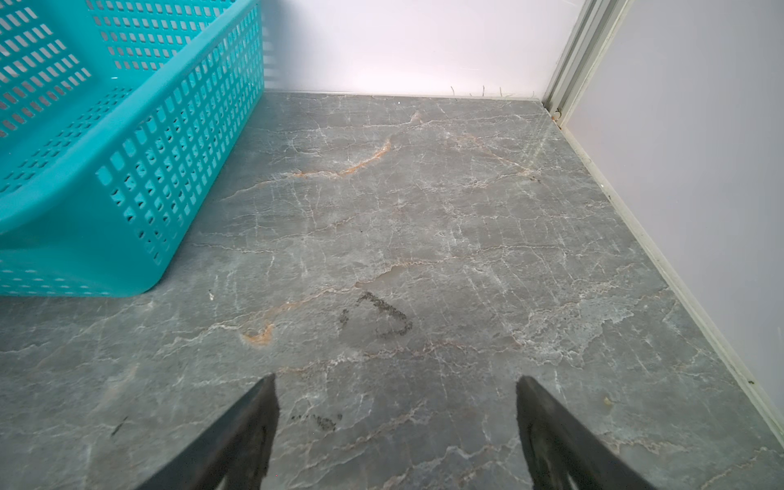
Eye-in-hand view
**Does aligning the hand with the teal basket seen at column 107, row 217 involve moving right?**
no

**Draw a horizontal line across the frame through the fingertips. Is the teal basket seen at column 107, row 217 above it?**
yes

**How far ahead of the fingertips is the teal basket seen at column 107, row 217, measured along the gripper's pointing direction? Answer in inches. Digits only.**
2.6

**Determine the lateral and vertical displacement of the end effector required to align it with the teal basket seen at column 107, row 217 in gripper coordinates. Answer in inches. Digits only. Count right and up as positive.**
(-5.7, 1.3)

